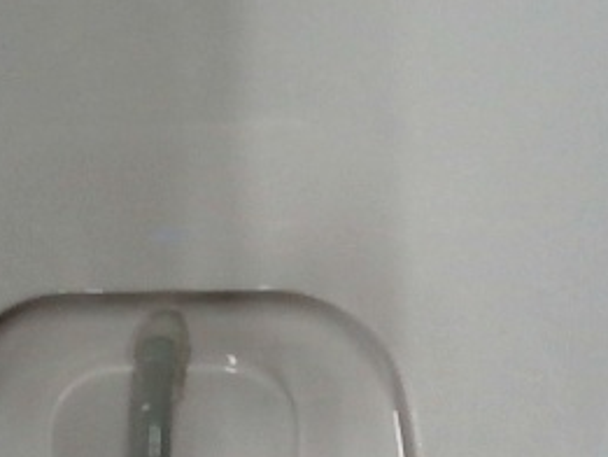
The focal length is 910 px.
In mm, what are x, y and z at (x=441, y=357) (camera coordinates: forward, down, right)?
(174, 25, 26)

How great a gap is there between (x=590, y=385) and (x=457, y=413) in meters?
0.03

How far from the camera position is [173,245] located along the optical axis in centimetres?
16.7

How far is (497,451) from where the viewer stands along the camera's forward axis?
0.579 ft

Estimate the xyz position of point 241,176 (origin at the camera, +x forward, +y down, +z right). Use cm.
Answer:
(16.7, -0.9, -1.2)

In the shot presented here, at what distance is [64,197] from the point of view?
0.16 m

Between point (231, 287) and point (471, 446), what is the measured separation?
5.6 cm

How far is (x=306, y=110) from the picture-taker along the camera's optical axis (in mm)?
167

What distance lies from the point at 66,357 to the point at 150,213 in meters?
0.03

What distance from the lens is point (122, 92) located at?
0.536 feet

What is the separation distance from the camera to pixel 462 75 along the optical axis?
6.70 inches

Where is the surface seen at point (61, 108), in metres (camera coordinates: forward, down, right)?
(0.163, -0.021, -0.044)

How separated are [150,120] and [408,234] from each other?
0.05 metres

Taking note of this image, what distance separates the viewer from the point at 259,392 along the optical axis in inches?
6.74

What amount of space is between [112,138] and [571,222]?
87 millimetres

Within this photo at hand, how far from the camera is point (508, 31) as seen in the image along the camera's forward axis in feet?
0.56

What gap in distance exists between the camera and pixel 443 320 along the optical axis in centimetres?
17.4

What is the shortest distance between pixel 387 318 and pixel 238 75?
5.3 centimetres
